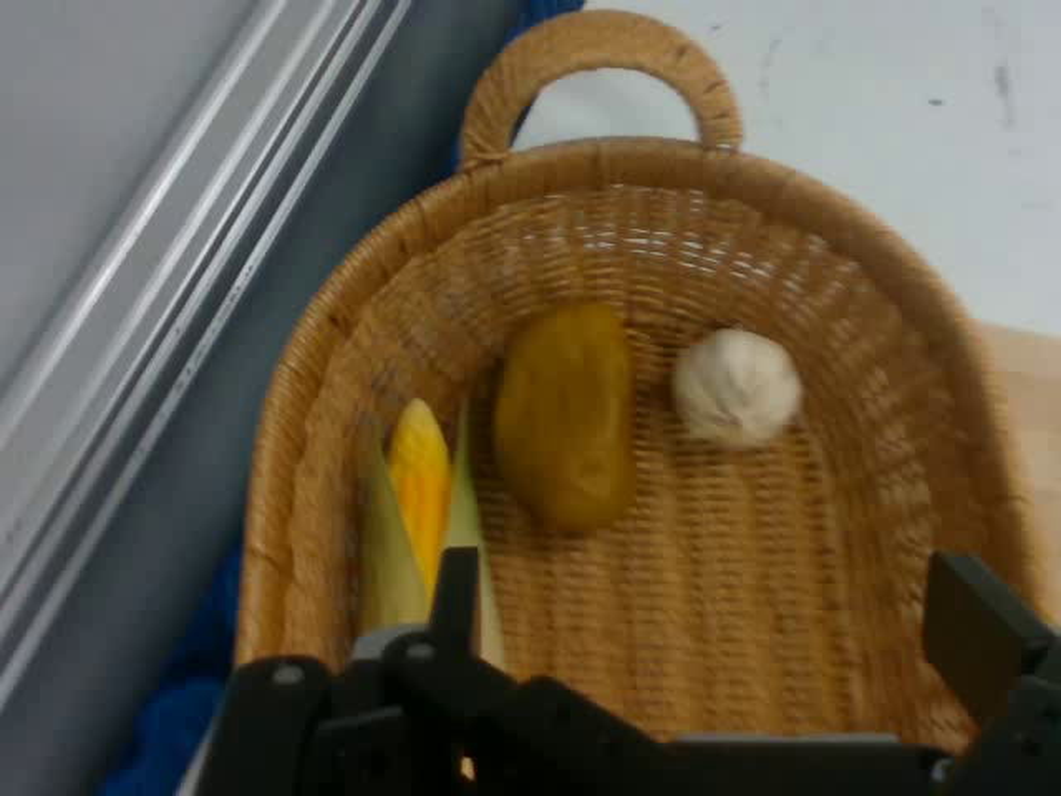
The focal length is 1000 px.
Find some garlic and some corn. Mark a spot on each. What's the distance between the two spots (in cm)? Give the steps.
Garlic: pixel (736, 387), depth: about 37.7 cm
Corn: pixel (421, 499), depth: about 37.5 cm
Offset in the image plane: about 12.5 cm
Depth offset = 37.7 - 37.5 = 0.2 cm
Total distance = sqrt(offset in the image plane^2 + depth offset^2) = sqrt(12.5^2 + 0.2^2) = 12.5 cm
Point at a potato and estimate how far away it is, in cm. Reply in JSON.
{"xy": [566, 415], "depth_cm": 37.1}
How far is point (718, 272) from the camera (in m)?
0.417
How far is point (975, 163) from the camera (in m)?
0.476
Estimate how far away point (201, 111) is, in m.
0.538
